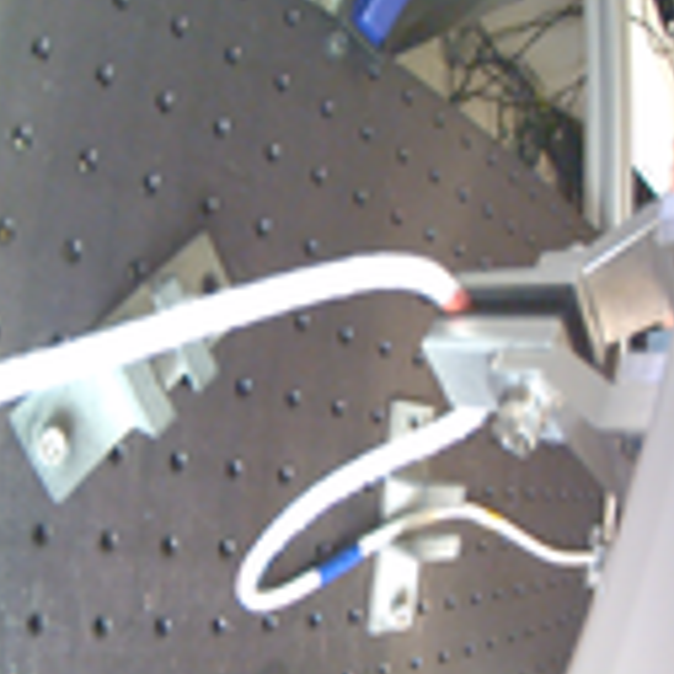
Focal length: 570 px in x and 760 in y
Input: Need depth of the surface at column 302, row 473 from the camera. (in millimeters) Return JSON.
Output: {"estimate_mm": 247}
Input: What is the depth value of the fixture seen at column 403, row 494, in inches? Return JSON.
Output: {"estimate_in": 11.1}
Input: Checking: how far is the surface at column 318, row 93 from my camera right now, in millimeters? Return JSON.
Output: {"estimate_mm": 250}
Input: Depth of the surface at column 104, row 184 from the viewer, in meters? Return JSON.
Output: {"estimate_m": 0.189}
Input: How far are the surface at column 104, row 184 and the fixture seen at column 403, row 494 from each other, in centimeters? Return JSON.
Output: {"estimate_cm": 17.9}
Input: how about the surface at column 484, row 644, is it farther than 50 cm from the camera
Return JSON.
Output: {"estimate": false}
